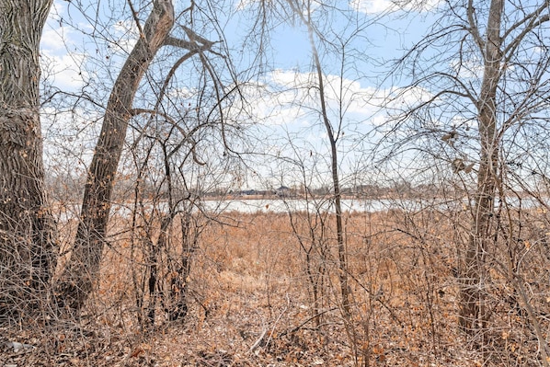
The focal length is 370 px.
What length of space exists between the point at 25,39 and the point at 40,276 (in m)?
2.57

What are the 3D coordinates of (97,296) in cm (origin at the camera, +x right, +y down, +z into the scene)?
(-181, 116, 383)

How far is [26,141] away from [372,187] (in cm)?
379

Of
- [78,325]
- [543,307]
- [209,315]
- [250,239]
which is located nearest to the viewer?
[543,307]

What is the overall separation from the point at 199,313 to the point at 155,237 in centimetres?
108

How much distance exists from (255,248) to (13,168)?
13.9ft

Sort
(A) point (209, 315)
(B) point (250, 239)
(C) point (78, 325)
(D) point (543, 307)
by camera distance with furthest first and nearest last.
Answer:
(B) point (250, 239)
(A) point (209, 315)
(C) point (78, 325)
(D) point (543, 307)

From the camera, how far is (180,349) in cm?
364

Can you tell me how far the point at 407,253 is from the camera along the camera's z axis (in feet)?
13.1

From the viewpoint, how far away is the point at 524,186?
2.53 metres

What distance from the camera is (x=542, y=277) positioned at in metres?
2.81

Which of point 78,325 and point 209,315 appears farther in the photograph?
point 209,315

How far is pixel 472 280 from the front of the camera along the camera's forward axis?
350cm

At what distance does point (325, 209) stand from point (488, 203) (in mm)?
1483

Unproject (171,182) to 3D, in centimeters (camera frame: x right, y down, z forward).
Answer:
(-110, -1, 398)

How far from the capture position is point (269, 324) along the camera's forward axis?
4.25 meters

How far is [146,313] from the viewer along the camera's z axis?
12.5ft

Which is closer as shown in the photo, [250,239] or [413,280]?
[413,280]

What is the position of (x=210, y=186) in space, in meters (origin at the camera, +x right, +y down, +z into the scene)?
(-0.74, 0.03, 4.24)

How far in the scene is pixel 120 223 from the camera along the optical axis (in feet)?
12.9

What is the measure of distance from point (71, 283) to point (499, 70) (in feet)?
14.6

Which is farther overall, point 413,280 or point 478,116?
point 413,280

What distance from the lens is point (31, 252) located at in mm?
3914
